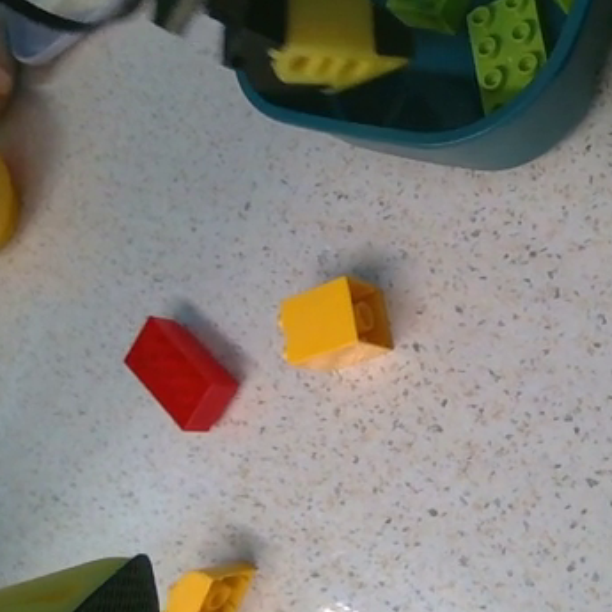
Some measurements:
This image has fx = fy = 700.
Compared with the spot now at the image centre, does the red lego @ (192, 387) slip out of the picture earlier or later when the camera turns right?
earlier
To come at the red lego @ (192, 387) from its side facing the gripper, should you approach it from its right or left, in the camera's view?
right
Would the orange-yellow square plastic brick @ (204, 602) be cut away before the middle if you cropped the photo bit by bit from its right side?
no
